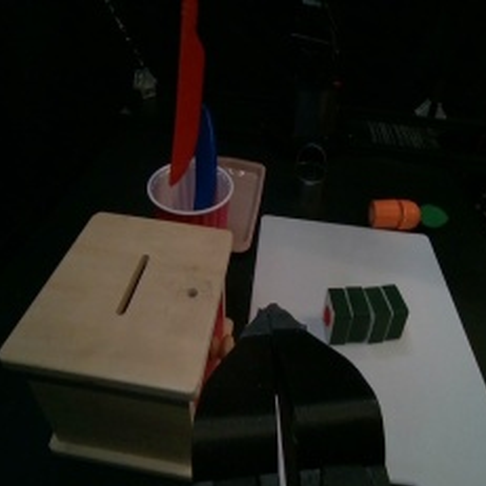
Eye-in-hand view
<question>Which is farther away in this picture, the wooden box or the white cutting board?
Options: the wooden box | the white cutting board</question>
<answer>the white cutting board</answer>
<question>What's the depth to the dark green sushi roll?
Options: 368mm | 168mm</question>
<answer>368mm</answer>
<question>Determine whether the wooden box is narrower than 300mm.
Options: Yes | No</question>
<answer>Yes</answer>
